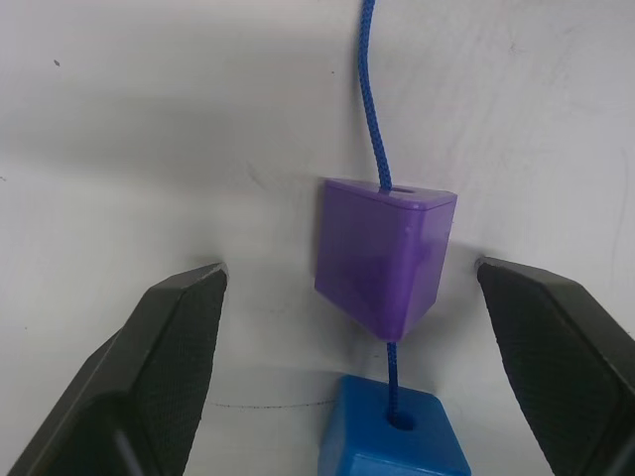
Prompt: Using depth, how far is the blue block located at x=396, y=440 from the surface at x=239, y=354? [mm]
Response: 48 mm

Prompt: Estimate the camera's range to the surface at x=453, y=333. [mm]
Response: 106 mm

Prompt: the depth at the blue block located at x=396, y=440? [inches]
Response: 3.6 in

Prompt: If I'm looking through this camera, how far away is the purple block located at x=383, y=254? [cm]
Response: 7.9 cm

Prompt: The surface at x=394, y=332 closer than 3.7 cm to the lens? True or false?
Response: false

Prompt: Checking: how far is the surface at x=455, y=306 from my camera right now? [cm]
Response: 10.5 cm

